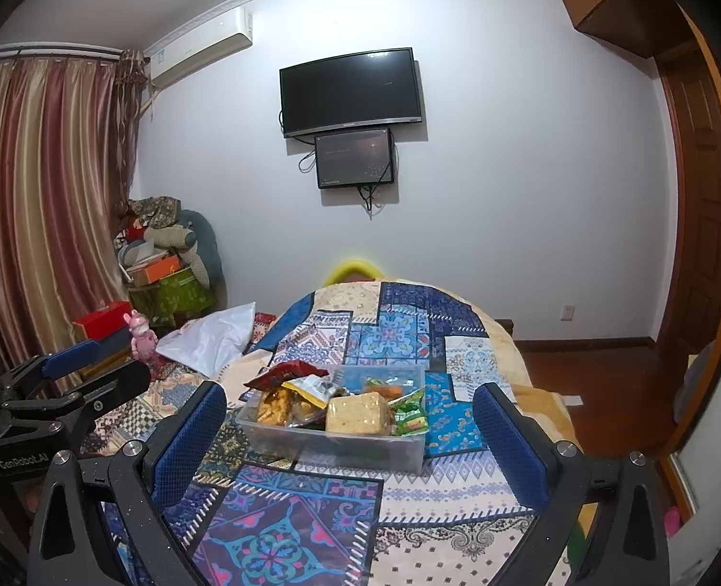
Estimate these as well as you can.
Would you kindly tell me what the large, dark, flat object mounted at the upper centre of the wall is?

It is a flat-screen television or monitor.

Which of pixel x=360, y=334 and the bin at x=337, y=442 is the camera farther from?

Pixel x=360, y=334.

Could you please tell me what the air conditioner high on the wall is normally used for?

Cooling or heating the room

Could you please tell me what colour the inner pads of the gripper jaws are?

Dark blue

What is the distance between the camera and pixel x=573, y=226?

1.30 m.

